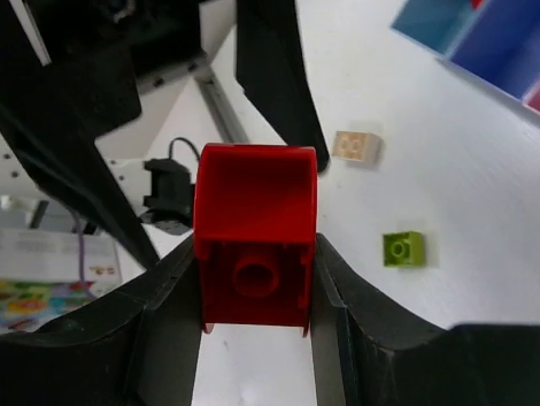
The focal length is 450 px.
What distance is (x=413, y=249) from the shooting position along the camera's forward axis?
407 millimetres

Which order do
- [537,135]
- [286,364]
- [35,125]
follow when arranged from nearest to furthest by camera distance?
[35,125]
[537,135]
[286,364]

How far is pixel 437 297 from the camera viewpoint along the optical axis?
404 millimetres

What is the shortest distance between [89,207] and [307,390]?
39.5 cm

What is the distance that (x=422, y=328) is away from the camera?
2.88 inches

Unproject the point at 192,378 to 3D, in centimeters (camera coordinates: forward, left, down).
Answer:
(11.8, 2.0, 4.5)

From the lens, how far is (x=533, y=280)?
0.345 metres

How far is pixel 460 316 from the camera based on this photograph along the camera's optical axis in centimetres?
38.5

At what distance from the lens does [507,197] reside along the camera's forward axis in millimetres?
368

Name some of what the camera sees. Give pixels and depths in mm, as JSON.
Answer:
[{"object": "big red lego", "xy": [256, 242], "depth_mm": 121}]

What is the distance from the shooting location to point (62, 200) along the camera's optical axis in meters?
0.191

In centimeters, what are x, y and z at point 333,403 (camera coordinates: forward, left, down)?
(7.8, -1.1, 3.4)

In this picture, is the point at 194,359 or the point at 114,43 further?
the point at 114,43

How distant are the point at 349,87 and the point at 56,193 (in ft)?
1.317

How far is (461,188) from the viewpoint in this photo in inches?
15.75

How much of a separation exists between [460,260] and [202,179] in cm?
32.9

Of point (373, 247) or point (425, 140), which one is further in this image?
point (373, 247)

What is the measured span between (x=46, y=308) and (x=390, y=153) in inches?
29.39
